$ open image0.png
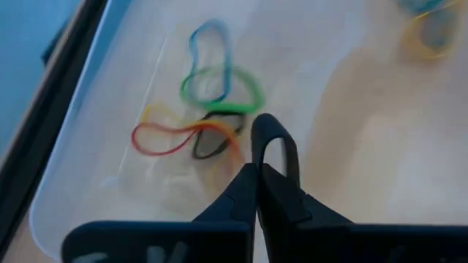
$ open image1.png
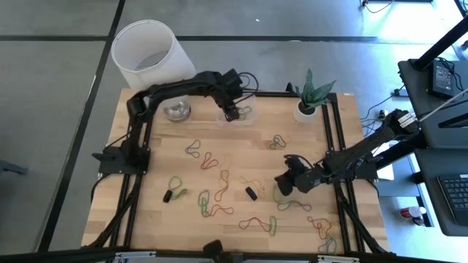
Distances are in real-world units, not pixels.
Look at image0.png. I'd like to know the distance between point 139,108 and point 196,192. ~3.5in
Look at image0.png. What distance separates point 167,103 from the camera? ~8.0in
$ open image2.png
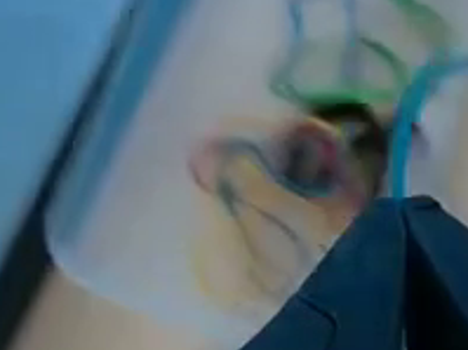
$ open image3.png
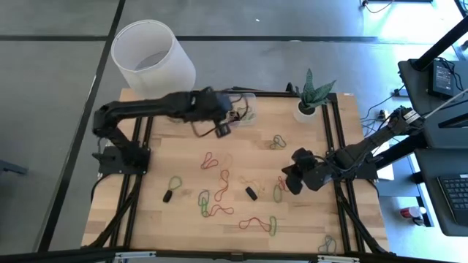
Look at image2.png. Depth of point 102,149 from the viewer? ~16.5in
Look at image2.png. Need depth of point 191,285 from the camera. ~15.0in
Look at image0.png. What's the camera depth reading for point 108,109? ~7.9in
